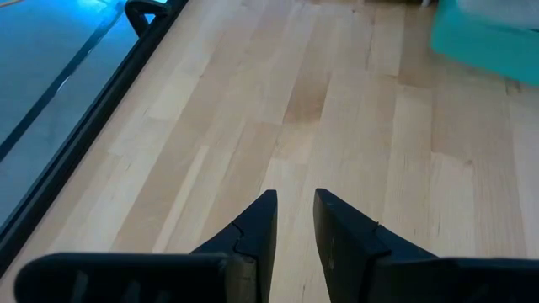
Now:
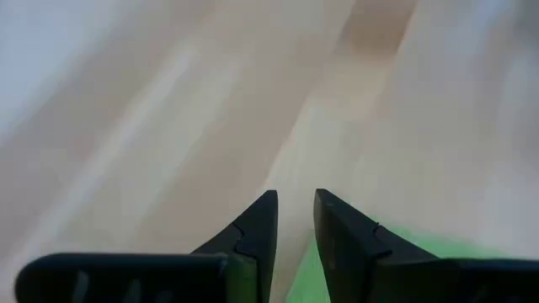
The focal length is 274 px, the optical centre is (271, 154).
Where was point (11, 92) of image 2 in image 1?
[130, 193]
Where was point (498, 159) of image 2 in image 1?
[397, 168]
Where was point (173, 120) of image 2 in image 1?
[206, 190]
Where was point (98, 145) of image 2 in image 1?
[173, 210]
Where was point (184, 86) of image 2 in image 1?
[208, 170]
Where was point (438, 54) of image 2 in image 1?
[352, 112]
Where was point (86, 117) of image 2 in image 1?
[165, 198]
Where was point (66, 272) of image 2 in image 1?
on the gripper
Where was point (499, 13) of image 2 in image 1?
[392, 72]
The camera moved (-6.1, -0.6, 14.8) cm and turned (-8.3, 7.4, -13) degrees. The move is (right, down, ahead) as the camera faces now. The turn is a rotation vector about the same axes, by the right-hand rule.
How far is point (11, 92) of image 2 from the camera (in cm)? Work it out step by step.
In image 1: (130, 193)
Lens distortion: small
With the camera's turn undone = (130, 193) rotated by (8.3, -7.4, 13) degrees = (81, 115)
Disparity in x = 81 - 11 = 70 px
Pixels from centre = 81 - 271 = -190 px
Depth = (focal length * move right - pixels from centre * move ahead) / disparity = (274 * (-6.1) - (-190) * 14.8) / 70 = (-1671.4 - (-2812)) / 70 = 1140.6 / 70 = 16.3 cm
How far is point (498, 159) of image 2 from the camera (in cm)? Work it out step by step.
In image 1: (397, 168)
Lens distortion: small
With the camera's turn undone = (397, 168) rotated by (8.3, -7.4, 13) degrees = (355, 152)
Disparity in x = 355 - 498 = -143 px
Pixels from centre = 355 - 271 = 84 px
Depth = (focal length * move right - pixels from centre * move ahead) / disparity = (274 * (-6.1) - 84 * 14.8) / (-143) = (-1671.4 - 1243.2) / (-143) = -2914.6 / (-143) = 20.4 cm
